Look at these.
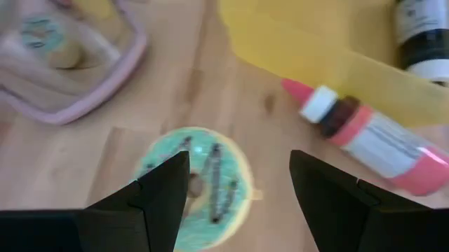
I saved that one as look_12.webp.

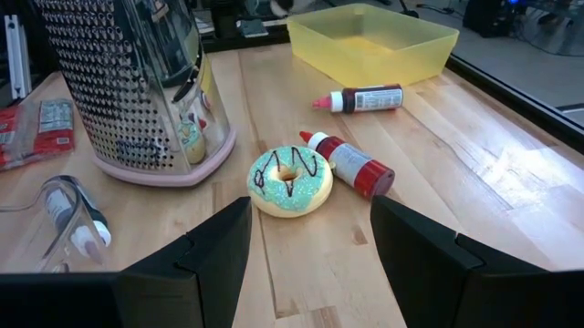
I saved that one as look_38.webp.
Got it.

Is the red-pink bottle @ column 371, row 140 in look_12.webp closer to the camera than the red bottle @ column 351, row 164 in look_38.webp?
yes

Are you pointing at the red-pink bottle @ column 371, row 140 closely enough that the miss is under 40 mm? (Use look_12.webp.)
no

